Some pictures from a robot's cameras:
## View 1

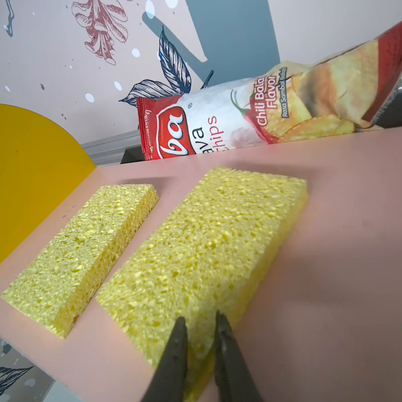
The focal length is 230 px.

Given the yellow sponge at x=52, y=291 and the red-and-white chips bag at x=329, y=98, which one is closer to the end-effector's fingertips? the yellow sponge
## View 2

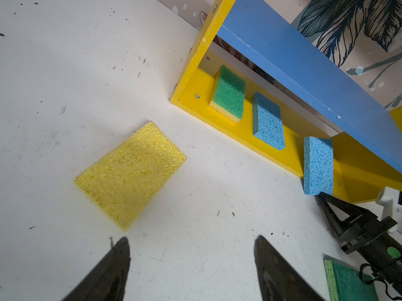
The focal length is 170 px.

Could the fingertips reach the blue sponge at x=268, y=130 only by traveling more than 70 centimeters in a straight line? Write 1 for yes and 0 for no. 0
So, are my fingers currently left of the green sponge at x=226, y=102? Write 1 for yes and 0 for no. 1
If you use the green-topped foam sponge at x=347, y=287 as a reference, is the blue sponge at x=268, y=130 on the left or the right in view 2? left
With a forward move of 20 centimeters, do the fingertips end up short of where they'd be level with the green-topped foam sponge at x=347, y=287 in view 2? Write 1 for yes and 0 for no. 0
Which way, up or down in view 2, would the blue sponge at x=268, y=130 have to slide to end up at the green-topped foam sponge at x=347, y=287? down
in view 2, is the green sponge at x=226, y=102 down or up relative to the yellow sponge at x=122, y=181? up
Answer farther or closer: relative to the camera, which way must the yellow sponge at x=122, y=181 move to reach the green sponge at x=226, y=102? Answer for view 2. farther
